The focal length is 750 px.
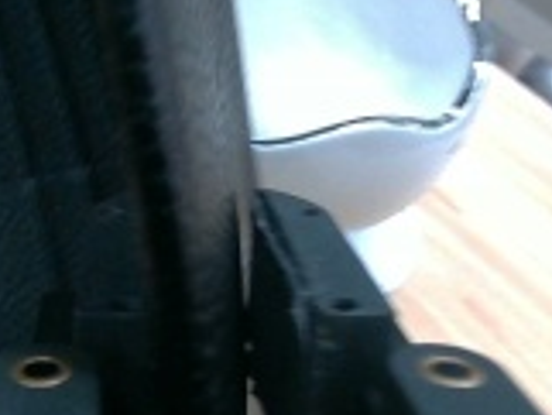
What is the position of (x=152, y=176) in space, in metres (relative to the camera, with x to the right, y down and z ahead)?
(-0.012, -0.003, 0.073)

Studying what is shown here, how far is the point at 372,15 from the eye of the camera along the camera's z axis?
0.807ft

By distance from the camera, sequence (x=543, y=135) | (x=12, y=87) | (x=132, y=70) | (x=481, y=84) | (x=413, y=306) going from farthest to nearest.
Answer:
1. (x=543, y=135)
2. (x=413, y=306)
3. (x=481, y=84)
4. (x=12, y=87)
5. (x=132, y=70)

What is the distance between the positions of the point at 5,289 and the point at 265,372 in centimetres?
6.1

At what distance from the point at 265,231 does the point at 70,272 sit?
0.050 metres

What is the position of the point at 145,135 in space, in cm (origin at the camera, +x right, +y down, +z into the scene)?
(-1.3, -0.7, 7.2)

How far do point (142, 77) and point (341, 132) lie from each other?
0.490ft

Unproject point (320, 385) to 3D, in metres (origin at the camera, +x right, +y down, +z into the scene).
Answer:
(0.004, 0.018, 0.076)

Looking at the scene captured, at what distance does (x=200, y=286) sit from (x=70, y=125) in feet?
0.217

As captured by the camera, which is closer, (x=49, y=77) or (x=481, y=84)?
(x=49, y=77)

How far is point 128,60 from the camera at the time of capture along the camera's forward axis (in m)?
0.070

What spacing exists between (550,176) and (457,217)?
0.100 meters

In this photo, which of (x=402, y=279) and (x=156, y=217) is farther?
(x=402, y=279)

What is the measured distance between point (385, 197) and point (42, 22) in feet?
0.451

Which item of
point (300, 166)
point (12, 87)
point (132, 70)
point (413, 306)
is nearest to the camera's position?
point (132, 70)

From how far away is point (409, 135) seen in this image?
22.5 cm

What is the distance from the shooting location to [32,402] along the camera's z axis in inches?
2.50

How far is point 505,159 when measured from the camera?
444mm

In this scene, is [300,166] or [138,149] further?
[300,166]

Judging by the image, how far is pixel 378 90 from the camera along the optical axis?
0.758ft

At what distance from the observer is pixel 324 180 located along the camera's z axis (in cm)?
22.6

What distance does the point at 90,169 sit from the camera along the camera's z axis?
0.132 metres

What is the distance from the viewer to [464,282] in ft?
1.118
